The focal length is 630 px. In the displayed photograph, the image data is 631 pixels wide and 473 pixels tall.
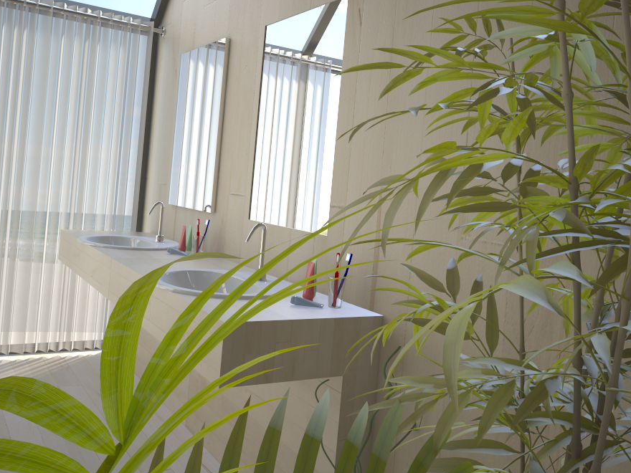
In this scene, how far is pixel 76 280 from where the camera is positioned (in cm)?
388

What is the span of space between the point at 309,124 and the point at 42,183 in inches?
81.6

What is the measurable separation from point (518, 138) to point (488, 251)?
0.70 m

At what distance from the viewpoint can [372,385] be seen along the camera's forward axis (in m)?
1.99

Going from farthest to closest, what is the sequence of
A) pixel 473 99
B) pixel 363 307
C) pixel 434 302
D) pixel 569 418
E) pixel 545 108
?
pixel 363 307, pixel 473 99, pixel 545 108, pixel 434 302, pixel 569 418

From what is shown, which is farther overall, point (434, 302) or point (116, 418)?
point (434, 302)

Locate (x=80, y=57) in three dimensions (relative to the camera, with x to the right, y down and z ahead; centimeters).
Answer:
(-141, -107, 375)

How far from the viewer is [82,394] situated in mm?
3298

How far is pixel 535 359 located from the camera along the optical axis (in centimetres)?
150

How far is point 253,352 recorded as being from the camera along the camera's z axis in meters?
1.76

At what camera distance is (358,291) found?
2.10m

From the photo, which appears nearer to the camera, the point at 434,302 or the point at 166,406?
the point at 434,302

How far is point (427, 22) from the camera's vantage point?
1.84 metres

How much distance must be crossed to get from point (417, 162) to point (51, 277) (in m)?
2.75

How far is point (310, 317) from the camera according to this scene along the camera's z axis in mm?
1856

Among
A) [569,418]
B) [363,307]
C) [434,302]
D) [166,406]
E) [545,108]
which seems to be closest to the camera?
[569,418]

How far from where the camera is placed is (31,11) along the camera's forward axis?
3.61 meters

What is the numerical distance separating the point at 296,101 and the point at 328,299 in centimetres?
82

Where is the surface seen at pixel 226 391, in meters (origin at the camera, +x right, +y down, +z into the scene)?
(-0.36, 0.62, 2.62)

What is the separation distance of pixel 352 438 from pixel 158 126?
3677mm

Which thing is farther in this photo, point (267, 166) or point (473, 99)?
point (267, 166)

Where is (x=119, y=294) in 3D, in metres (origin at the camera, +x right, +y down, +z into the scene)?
(-0.79, 0.23, 2.59)

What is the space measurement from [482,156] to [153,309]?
177cm
